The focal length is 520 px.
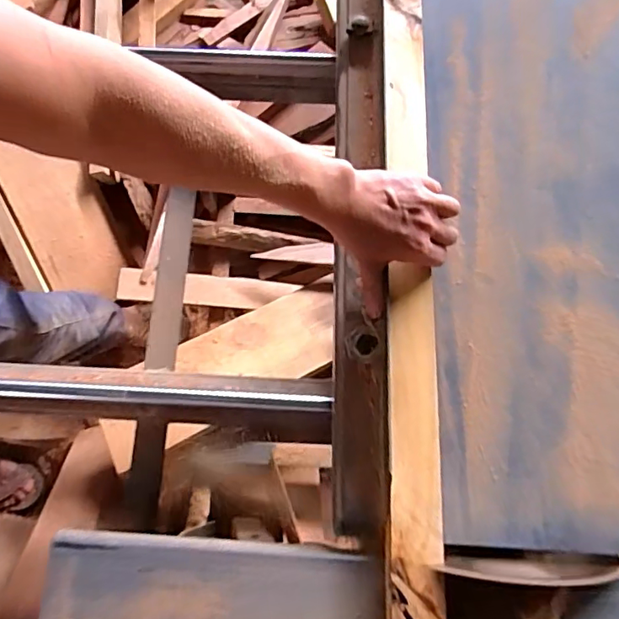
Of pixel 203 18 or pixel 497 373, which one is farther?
pixel 203 18

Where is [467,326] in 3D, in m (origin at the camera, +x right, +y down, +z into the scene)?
(0.156, 0.010, 0.547)

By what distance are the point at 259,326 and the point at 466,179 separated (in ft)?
1.988

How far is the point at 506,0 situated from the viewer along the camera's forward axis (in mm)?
595

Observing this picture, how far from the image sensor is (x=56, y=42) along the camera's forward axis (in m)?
0.241

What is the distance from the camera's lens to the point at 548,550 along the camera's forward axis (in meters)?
0.523

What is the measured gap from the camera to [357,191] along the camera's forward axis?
45.0 cm

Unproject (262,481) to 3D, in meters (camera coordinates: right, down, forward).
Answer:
(-0.096, 0.308, 1.024)

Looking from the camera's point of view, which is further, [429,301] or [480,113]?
[480,113]

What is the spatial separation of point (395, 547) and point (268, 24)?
125.2cm

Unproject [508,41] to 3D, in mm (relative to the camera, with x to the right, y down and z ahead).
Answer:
(234, -322, 591)

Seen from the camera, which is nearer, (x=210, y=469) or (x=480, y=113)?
(x=480, y=113)

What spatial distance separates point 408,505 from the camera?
489 mm

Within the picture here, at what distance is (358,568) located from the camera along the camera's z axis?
50.2 centimetres

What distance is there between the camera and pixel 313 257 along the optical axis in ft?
3.640

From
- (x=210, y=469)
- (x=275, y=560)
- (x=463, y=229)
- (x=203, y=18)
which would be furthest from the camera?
(x=203, y=18)

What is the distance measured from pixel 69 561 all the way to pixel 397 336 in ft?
1.180

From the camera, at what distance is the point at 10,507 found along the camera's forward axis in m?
1.117

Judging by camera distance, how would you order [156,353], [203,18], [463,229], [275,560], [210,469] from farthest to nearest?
[203,18]
[210,469]
[156,353]
[463,229]
[275,560]

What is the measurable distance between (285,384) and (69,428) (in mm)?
749

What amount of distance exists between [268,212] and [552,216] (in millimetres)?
712

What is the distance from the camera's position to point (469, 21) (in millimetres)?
591

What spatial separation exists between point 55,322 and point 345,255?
1.902 feet
